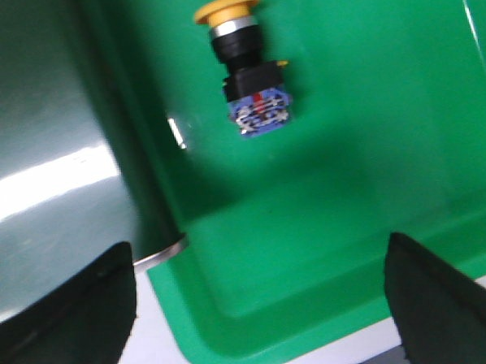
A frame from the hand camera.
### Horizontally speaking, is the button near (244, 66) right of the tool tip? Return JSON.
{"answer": false}

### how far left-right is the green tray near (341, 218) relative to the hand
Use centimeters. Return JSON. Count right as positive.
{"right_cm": 5.1}

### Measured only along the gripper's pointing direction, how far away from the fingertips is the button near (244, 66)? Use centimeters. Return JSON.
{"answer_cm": 13.1}

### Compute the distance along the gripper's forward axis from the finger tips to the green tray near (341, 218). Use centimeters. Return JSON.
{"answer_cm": 13.6}

